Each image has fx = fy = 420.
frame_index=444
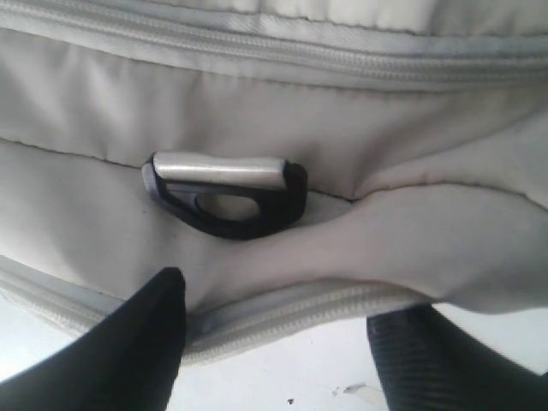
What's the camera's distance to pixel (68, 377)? Approx. 6.8cm
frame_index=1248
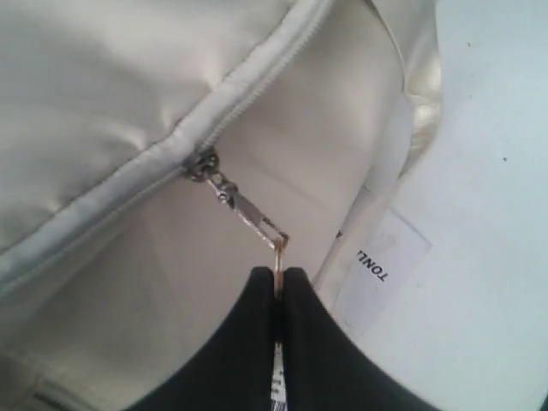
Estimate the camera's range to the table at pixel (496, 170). Approx. 26.3cm
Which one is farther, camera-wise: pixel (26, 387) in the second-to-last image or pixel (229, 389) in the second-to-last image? Pixel (229, 389) in the second-to-last image
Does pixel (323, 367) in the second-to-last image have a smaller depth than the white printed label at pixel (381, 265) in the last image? No
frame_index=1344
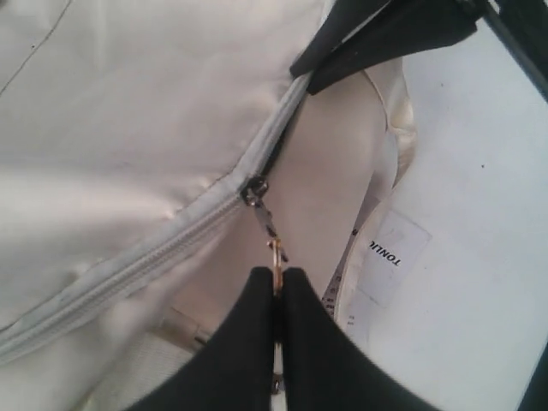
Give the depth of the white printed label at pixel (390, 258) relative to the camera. Approx. 31.2cm
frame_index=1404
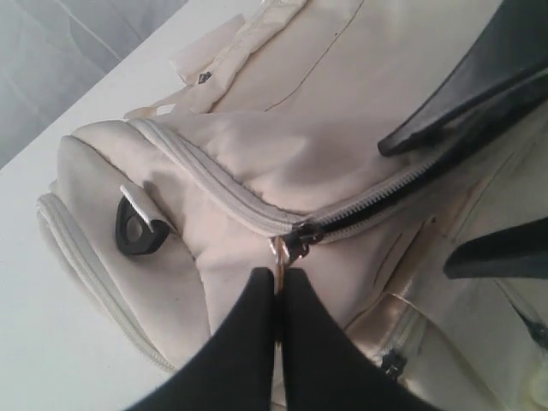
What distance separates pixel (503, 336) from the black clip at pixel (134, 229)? Approx. 18.3cm
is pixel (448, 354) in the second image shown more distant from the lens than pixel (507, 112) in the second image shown No
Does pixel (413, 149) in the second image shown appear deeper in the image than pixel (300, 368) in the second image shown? Yes
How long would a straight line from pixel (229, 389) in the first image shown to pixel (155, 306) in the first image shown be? Approx. 22.7cm
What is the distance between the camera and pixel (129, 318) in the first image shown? Approx. 8.8cm
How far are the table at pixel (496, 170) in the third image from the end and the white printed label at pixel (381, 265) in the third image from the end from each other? Approx. 9.8cm
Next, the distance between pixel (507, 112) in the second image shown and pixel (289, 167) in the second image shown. Approx. 15.1cm
